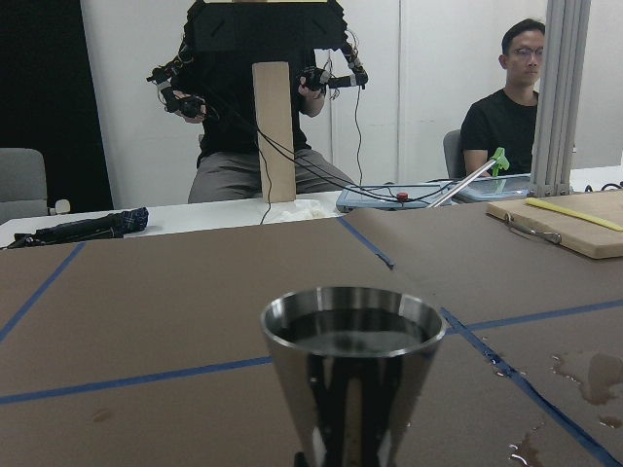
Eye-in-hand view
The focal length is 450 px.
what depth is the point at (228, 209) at 4.2 feet
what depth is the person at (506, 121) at 6.4 feet
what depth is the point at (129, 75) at 7.5 feet
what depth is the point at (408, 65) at 8.7 feet
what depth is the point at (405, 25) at 8.5 feet
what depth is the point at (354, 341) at 0.4 feet
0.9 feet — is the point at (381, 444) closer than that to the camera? yes
